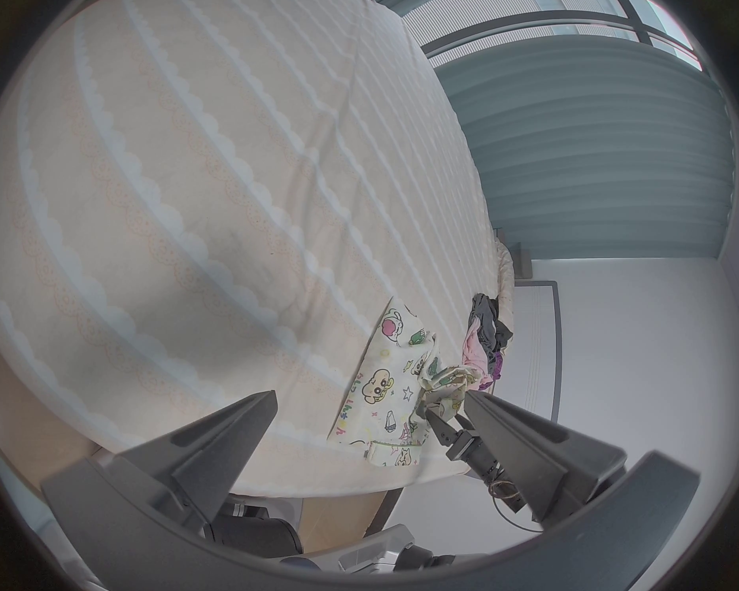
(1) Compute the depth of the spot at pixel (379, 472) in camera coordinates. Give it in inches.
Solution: 11.4 inches
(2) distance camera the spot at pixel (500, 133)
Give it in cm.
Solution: 94.2 centimetres
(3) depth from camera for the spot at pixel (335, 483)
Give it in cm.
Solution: 21.7 centimetres
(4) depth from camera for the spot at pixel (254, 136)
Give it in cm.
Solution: 14.9 centimetres
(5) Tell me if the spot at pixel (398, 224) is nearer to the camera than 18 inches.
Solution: yes
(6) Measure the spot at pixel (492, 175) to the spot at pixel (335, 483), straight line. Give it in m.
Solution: 1.736 metres
